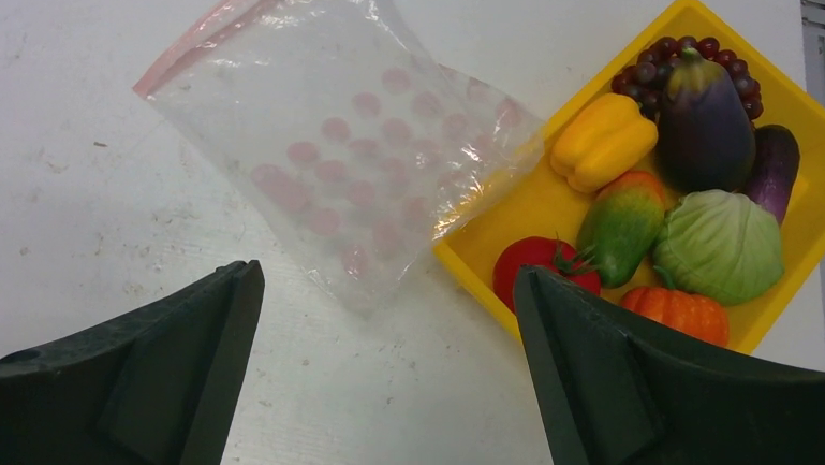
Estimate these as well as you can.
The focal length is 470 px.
Of the two sideways gaps around the tomato at (540, 251), is the gap to the left border the larger one?
yes
Which side edge, left or right, could the green-orange fruit at (624, 217) reach with the shorter sideways trip?
right
